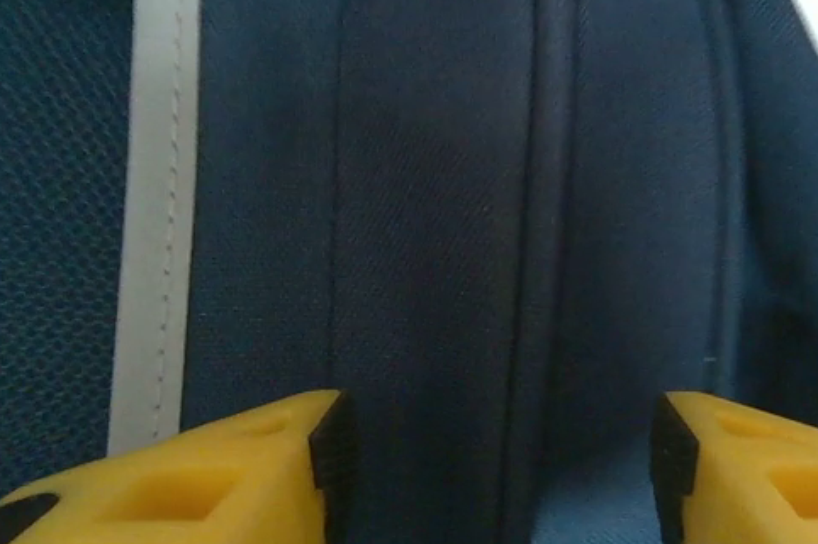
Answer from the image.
Answer right or left: which side of the navy fabric at pixel (x=43, y=56) is the gripper on in the image?
Answer:
Right
Seen in the photo, is the navy fabric at pixel (x=43, y=56) positioned left or right of the backpack at pixel (x=491, y=149)?
Answer:
Left
In the image, to move the backpack at pixel (x=491, y=149) to the navy fabric at pixel (x=43, y=56), is the direction down or up?
Answer:
Up
